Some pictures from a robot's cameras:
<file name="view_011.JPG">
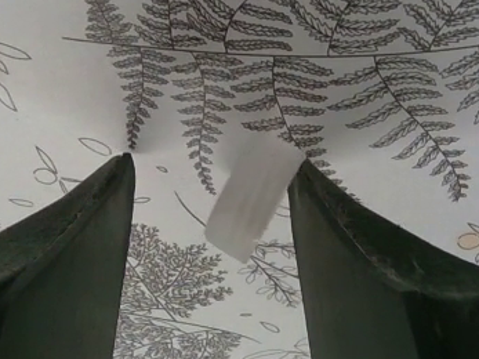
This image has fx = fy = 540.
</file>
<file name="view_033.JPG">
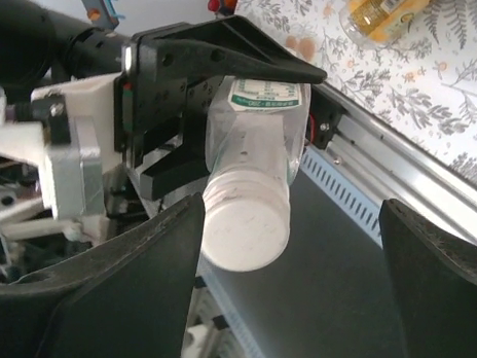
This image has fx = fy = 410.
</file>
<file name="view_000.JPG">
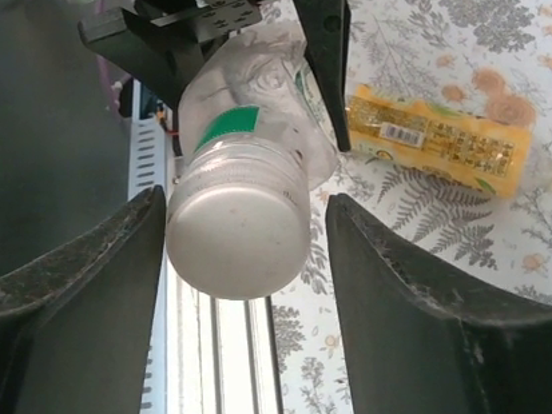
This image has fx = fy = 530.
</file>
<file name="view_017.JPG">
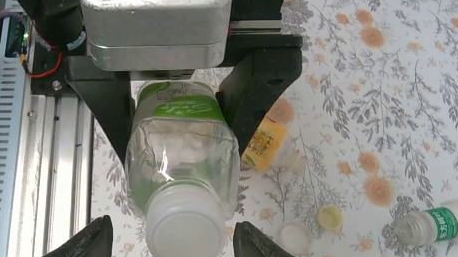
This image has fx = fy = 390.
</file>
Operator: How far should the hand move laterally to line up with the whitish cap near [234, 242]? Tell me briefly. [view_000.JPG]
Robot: About 0.1 inches to the left, I think.
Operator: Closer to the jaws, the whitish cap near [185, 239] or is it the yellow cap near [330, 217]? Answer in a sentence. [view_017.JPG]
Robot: It's the whitish cap that's closer.
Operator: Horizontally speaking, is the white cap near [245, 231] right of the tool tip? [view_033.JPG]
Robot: No.
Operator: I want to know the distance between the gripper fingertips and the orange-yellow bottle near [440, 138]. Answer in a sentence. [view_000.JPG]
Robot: It measures 13.2 inches.
